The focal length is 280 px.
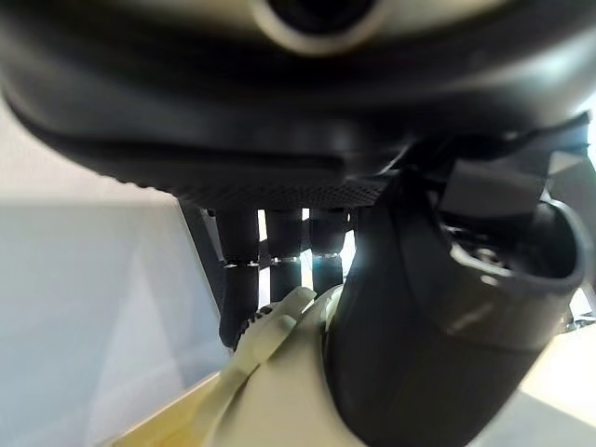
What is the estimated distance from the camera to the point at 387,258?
0.063 metres

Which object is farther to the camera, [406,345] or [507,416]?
[507,416]

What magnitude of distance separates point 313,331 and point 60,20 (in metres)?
0.087

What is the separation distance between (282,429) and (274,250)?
0.244 ft

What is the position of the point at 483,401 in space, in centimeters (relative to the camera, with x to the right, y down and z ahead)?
(3.8, 3.7, 6.2)

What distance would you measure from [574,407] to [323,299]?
8.4cm

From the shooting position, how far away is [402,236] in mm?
61

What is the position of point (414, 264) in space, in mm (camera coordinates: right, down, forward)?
(21, 6, 58)

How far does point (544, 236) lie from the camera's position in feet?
0.201

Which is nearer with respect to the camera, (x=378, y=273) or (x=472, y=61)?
(x=472, y=61)

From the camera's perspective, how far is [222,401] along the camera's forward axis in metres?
0.095

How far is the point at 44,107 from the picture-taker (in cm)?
5.0

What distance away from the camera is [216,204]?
8.1 centimetres

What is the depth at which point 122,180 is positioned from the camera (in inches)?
2.52

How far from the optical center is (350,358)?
0.074 metres

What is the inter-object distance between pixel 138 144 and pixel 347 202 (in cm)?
5.6

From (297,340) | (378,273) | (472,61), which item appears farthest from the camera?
(297,340)

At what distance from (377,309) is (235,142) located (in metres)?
0.048

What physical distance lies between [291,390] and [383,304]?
0.040 meters

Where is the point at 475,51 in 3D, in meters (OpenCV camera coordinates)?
(0.025, -0.028, 0.044)

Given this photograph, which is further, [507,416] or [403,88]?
[507,416]

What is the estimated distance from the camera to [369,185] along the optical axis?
0.252 feet

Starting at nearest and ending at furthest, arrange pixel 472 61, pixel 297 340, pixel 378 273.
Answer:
pixel 472 61 → pixel 378 273 → pixel 297 340
